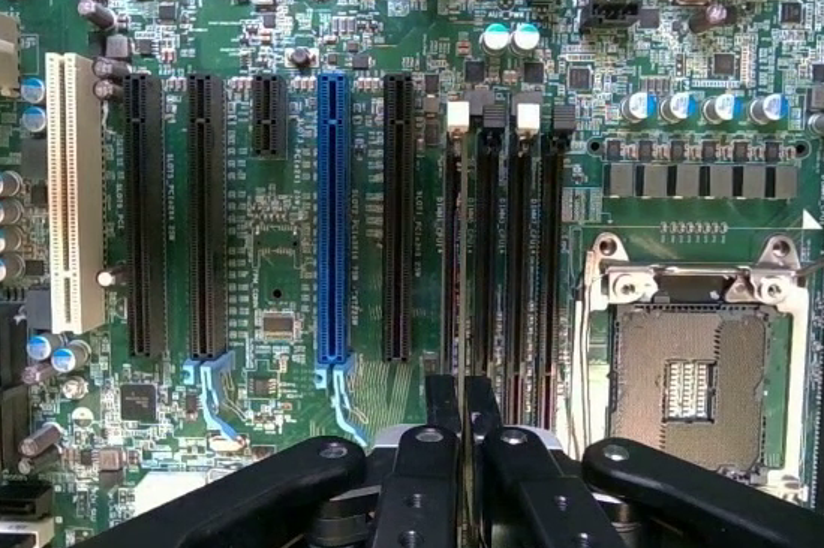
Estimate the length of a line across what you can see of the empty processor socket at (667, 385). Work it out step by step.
Real size ≈ 4.9 cm
Edge pixels: (613, 384), (761, 388)
Apparent size = √((761 − 613)² + (388 − 384)²) = 148 px
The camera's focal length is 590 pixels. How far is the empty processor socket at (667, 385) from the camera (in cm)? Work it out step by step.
Depth = focal length × real size / apparent size = 590 × 4.9 / 148 = 19.5 cm
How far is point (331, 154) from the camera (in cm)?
18.3
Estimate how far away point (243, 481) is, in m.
0.09
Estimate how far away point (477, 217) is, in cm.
18.9
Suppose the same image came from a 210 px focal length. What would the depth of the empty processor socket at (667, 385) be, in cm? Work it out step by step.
Depth = focal length × real size / apparent size = 210 × 4.9 / 148 = 7.0 cm
